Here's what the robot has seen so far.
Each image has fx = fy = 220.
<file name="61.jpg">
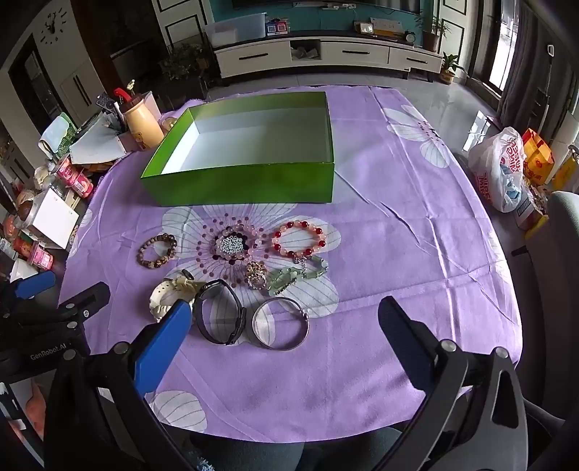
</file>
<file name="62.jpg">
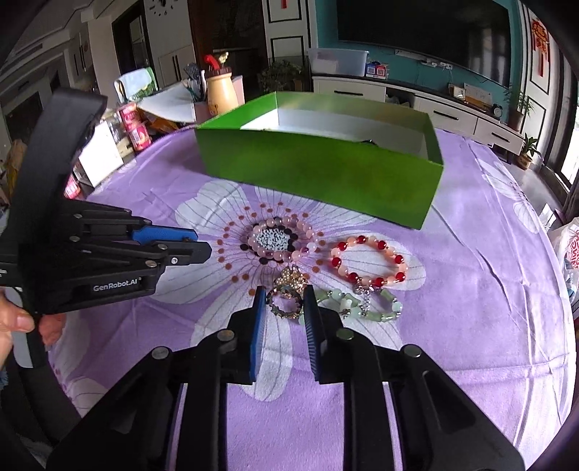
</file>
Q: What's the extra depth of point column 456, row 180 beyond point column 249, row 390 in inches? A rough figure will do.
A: 5 inches.
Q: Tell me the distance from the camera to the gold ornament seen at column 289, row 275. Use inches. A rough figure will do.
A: 6 inches.
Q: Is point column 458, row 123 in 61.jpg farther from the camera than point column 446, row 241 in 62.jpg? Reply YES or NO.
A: YES.
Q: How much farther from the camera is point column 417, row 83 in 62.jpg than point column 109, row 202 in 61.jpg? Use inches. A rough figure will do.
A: 40 inches.
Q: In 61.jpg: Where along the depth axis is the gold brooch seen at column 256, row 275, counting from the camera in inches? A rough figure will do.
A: 10 inches.
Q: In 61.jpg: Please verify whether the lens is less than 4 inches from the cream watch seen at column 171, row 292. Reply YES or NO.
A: NO.
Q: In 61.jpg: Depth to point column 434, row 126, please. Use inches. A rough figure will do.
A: 43 inches.
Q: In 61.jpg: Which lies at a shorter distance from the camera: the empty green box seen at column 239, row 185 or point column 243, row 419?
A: Point column 243, row 419.
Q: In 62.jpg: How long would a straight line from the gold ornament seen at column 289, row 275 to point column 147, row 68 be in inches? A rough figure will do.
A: 32 inches.
